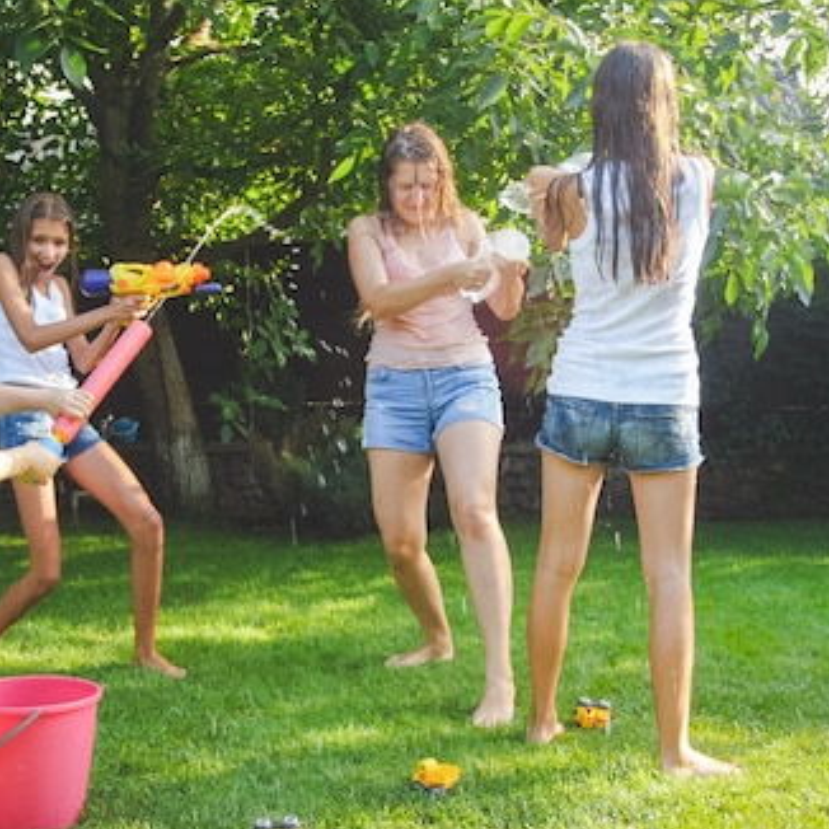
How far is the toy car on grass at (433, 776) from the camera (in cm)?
263.5
